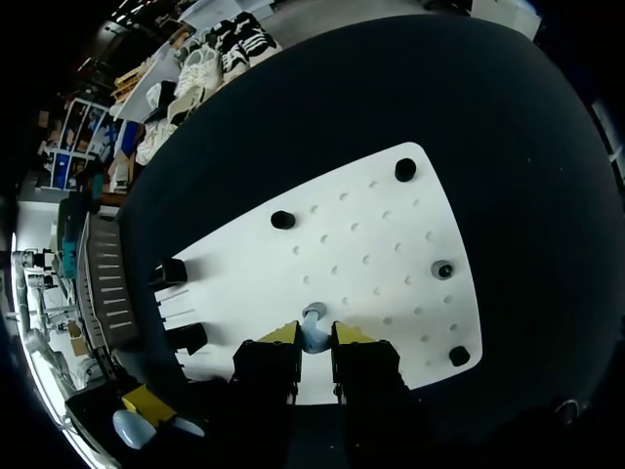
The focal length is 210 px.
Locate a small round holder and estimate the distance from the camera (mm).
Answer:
[443,270], 95 mm

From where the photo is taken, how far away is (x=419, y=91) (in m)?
0.111

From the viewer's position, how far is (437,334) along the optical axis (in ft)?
0.340

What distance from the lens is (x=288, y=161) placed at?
0.466ft

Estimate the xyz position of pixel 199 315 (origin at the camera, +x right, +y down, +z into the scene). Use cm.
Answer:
(-10.9, 6.5, 16.2)

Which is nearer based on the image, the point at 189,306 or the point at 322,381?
the point at 322,381

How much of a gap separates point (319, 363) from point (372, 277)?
7.1 cm

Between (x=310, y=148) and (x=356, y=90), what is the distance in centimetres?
6.4

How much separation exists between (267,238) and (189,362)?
18.0 cm

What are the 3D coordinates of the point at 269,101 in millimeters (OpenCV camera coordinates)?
(-43, -131, 150)

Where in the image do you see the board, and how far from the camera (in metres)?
[371, 244], 0.117 metres

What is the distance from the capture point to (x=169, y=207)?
19.0cm

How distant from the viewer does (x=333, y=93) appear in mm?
132

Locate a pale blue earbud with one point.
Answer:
[312, 329]

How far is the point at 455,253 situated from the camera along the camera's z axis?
102 millimetres

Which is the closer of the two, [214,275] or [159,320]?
[214,275]

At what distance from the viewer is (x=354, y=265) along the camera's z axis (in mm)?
120

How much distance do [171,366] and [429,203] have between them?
351 mm

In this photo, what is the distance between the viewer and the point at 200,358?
16.5 centimetres
